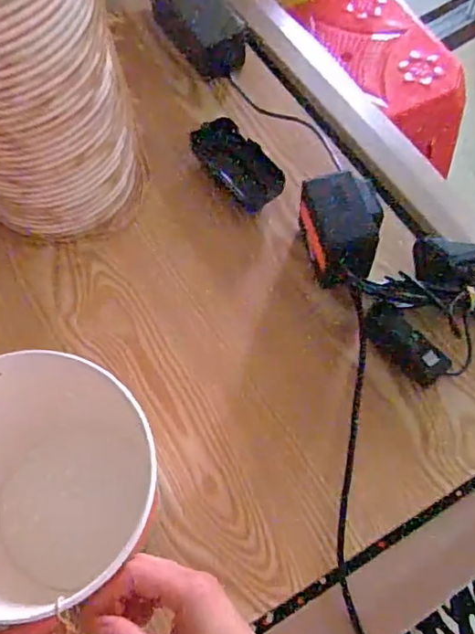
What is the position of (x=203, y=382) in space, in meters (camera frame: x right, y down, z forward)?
(-0.030, 0.058, 0.500)

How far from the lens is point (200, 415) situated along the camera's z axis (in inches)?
19.14

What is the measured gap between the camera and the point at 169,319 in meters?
0.529

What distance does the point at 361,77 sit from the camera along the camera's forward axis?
88.8 centimetres

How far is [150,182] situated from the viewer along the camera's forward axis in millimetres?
590

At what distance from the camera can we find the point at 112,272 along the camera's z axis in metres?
0.549

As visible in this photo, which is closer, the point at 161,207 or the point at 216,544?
the point at 216,544

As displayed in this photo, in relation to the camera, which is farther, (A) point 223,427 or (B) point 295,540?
(A) point 223,427

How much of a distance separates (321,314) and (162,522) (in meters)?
0.225

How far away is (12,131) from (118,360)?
0.663 feet

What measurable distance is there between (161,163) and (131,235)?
0.289 ft

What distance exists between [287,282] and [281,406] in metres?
0.121

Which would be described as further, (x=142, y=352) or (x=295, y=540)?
(x=142, y=352)

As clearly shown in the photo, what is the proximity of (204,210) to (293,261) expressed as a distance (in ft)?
0.361

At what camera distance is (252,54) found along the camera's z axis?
65.8cm

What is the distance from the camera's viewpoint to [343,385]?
0.474 metres

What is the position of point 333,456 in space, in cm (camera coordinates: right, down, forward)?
(7.8, 11.3, 45.3)

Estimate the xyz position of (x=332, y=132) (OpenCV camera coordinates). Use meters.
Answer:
(0.102, -0.197, 0.633)

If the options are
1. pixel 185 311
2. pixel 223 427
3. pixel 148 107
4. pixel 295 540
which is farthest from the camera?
pixel 148 107

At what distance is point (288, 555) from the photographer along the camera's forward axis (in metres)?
0.431

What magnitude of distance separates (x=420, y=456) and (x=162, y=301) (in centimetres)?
26.9

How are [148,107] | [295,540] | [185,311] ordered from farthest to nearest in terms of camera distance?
1. [148,107]
2. [185,311]
3. [295,540]

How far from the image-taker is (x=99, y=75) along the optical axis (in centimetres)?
47.1
